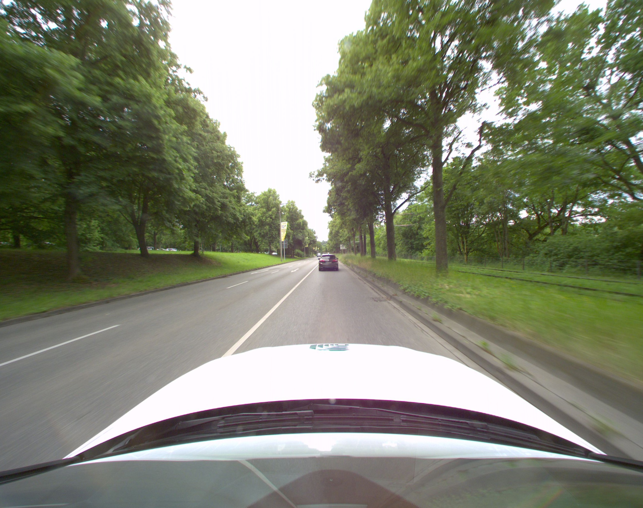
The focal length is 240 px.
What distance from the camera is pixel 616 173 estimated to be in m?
14.8

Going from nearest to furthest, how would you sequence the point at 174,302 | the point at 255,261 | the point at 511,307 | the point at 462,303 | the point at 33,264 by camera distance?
the point at 511,307 < the point at 462,303 < the point at 174,302 < the point at 33,264 < the point at 255,261

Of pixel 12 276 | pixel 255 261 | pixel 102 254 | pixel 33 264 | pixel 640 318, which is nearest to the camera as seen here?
pixel 640 318

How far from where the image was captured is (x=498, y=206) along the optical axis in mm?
25636

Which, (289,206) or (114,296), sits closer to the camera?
(114,296)

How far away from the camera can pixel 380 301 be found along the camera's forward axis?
7.69 m

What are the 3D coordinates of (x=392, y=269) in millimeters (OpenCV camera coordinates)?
(3077, 754, 11135)

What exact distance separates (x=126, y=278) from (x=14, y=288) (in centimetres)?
457

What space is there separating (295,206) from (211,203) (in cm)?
5350

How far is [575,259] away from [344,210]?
1793cm

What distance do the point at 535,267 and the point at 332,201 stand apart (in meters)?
17.7

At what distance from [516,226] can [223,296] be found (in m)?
31.3

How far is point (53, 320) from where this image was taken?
21.0ft

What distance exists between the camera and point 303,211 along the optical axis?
70994 mm

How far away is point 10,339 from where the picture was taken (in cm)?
485

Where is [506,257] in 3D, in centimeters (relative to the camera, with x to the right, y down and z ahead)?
(1909, 47, 2548)

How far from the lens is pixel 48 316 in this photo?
6.92m

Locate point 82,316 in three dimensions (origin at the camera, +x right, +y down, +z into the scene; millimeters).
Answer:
(-6841, 1763, 6767)

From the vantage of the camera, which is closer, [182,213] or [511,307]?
[511,307]

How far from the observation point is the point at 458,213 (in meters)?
32.1

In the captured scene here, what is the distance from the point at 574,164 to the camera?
5044 mm

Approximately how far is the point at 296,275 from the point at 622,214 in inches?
814
